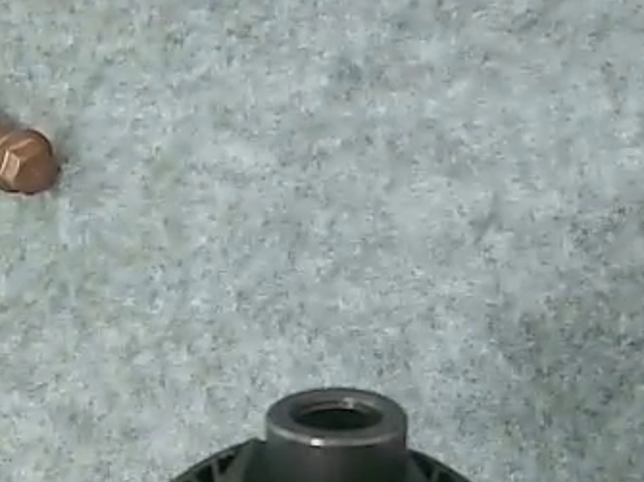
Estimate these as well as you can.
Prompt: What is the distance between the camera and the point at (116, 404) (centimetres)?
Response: 24.4

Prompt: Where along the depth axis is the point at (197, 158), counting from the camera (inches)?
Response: 10.7

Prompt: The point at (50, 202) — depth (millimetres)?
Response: 276

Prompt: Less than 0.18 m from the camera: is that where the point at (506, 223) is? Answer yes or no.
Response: No.

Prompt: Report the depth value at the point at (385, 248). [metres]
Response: 0.247

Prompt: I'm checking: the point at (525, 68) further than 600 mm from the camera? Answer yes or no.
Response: No.

